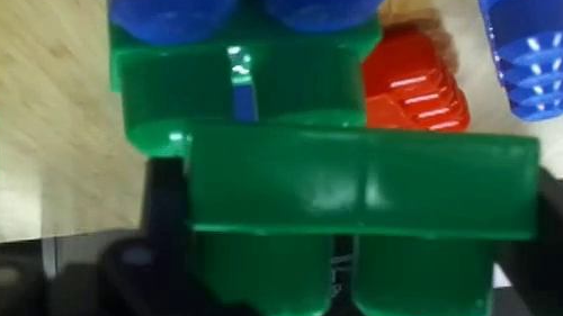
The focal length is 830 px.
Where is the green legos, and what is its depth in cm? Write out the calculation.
Location: (362, 186)
Endpoints: (192, 224), (515, 239)
Size in pixels = √((515 − 192)² + (239 − 224)²) = 323 px
Actual size ≈ 5.6 cm
Depth = focal length × actual size ÷ size in pixels = 830 × 5.6 ÷ 323 = 14.4 cm
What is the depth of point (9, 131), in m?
0.437
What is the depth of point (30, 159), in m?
0.503
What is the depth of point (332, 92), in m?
0.176
